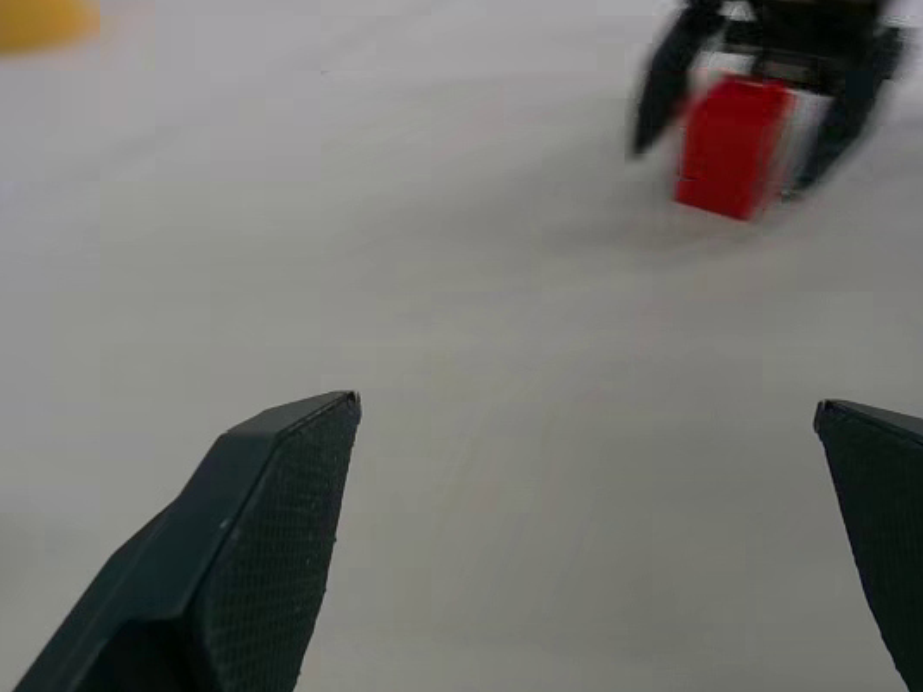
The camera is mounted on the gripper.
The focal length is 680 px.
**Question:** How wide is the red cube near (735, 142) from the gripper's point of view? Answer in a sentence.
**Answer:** The width across the red cube near (735, 142) works out to 36 millimeters.

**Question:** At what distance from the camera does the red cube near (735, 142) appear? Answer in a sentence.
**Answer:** The camera sees the red cube near (735, 142) at a depth of 251 millimeters.

